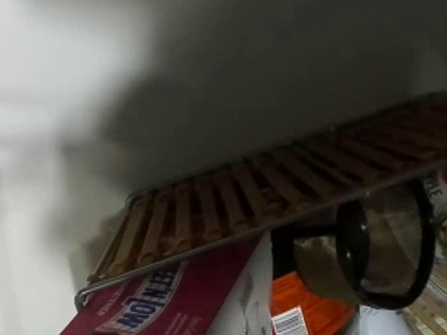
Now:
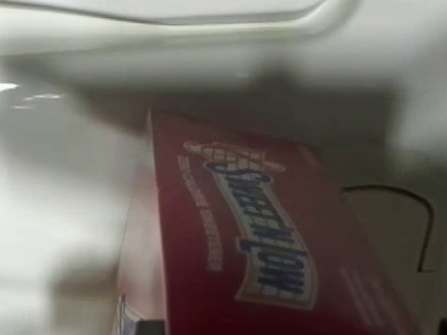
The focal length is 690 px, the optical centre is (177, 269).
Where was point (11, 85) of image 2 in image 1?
out of view
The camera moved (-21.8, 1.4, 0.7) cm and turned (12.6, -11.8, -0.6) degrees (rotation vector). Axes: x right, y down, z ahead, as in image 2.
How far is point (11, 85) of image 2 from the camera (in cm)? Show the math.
In image 1: out of view, so can't triangulate
Depth by eye ≈ 28.5 cm
